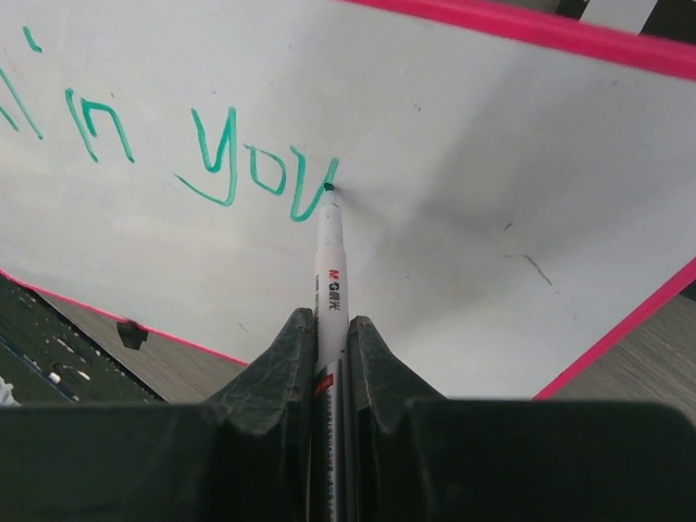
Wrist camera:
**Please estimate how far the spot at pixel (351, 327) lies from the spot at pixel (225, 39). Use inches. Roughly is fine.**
4 inches

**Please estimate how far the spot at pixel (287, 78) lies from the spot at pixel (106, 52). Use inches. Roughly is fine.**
3 inches

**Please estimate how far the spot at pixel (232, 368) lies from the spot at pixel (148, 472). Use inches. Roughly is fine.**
16 inches

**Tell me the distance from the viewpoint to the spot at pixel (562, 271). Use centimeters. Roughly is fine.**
18 centimeters

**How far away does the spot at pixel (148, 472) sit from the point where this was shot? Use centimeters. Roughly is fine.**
3 centimeters

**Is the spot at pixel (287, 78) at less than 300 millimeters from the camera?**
yep

